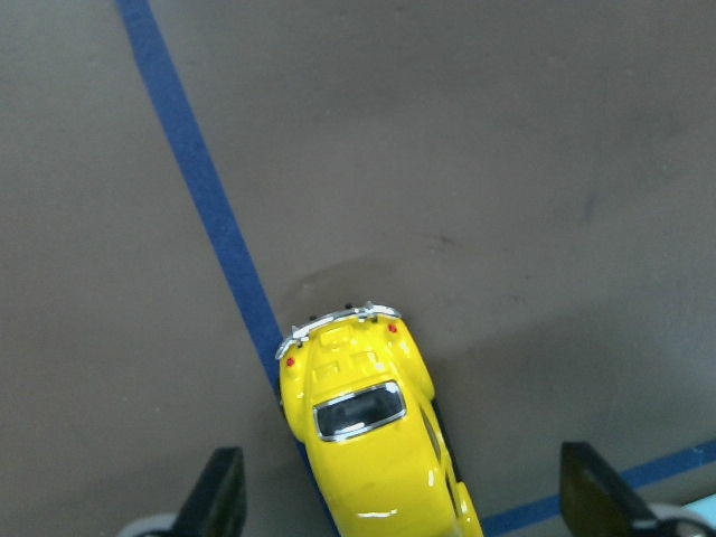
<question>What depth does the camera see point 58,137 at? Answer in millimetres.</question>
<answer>157</answer>
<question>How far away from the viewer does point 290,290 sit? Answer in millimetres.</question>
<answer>174</answer>
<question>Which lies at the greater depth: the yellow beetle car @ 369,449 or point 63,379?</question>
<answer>point 63,379</answer>
